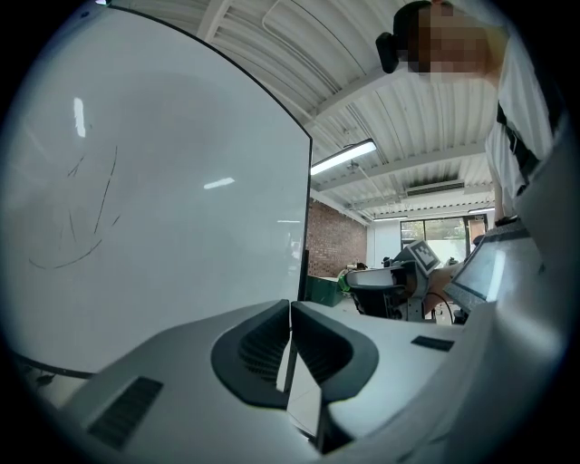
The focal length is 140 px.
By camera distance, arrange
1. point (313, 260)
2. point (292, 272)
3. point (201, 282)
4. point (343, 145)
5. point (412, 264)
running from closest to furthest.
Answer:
point (412, 264), point (201, 282), point (292, 272), point (343, 145), point (313, 260)

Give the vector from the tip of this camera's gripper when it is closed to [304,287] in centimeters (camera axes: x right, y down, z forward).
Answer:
(5.2, 20.4, 47.8)

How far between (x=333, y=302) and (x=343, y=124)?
3.446 metres

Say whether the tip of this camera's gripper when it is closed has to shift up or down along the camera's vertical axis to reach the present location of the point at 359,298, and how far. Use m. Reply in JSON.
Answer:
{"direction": "down", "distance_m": 0.071}

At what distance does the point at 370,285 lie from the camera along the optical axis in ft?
0.606

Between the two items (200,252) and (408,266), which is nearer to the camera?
(408,266)

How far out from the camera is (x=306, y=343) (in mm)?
79

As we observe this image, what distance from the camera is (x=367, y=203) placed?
4128mm

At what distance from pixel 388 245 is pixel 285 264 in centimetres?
563.7

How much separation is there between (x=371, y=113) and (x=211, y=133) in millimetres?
2321

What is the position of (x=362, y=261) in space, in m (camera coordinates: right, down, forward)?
(2.895, 1.249, 5.115)

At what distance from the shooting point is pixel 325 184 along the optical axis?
361.6 centimetres

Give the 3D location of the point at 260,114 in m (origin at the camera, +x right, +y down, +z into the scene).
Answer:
(-0.109, -0.423, 0.403)

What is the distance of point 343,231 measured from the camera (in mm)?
4375

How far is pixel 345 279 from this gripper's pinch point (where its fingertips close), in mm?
126

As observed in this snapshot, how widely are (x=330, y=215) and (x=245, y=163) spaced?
3.821 m

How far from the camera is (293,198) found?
0.545m

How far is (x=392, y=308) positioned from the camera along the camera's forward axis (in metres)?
0.182

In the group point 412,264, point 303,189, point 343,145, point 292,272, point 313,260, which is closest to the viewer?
point 412,264

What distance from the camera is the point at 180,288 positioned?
0.767 feet

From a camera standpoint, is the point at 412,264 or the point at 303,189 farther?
the point at 303,189

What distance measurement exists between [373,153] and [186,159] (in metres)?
3.088

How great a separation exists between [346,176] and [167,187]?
3.637m

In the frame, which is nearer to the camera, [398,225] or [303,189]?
[303,189]

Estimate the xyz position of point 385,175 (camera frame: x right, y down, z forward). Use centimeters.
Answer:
(211.9, -124.0, 257.5)

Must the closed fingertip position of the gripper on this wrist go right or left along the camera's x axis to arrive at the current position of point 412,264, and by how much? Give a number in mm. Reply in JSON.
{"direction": "right", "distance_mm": 192}

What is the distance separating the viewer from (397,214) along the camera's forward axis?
4456mm
